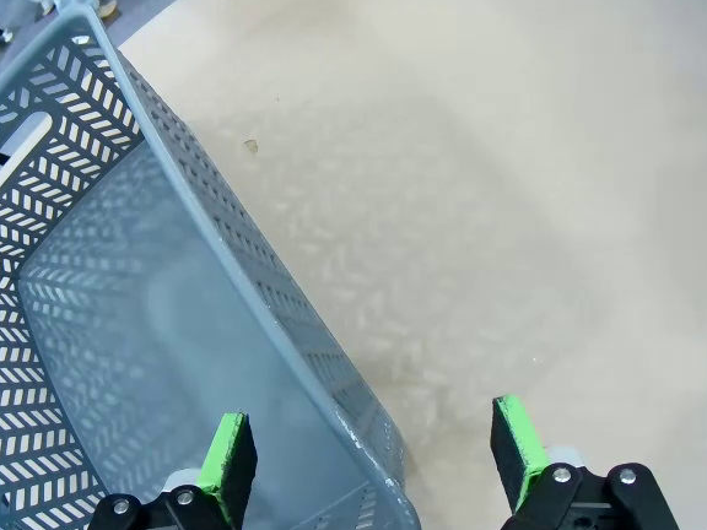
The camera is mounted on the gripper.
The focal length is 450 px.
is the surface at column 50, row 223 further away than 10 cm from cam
Yes.
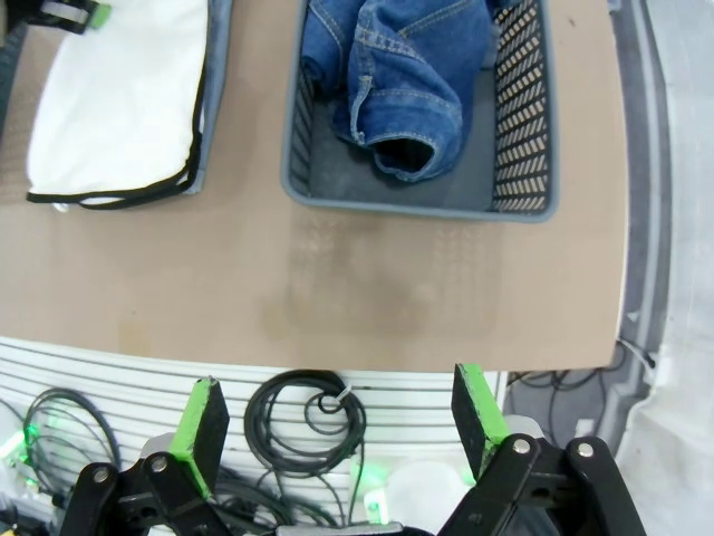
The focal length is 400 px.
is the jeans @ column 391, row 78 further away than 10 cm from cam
Yes.
